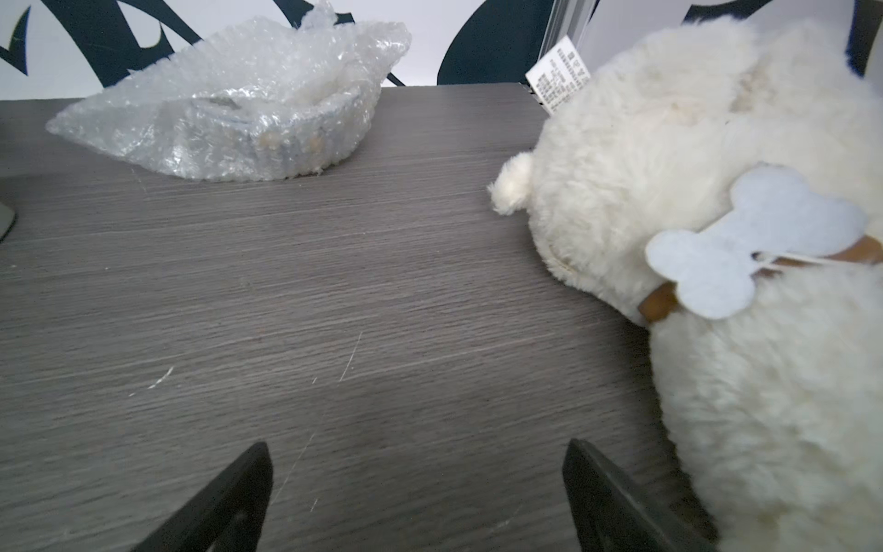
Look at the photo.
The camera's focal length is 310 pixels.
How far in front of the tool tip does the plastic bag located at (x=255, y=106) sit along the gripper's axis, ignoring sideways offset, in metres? That'd be 0.151 metres.
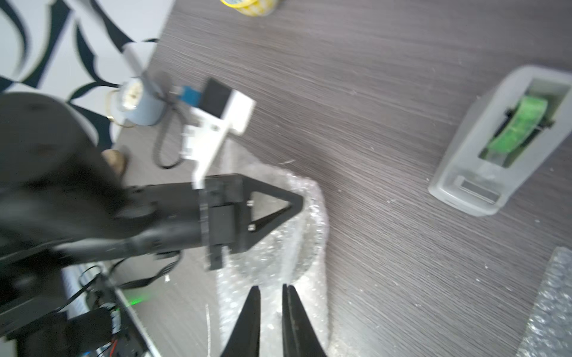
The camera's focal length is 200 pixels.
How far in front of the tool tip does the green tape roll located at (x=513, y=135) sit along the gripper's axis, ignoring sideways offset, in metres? That'd be 0.101 metres.
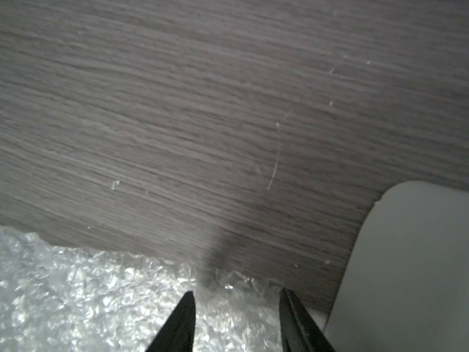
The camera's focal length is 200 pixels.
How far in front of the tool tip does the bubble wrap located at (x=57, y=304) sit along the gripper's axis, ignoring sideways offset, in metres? That'd be 0.014 metres.
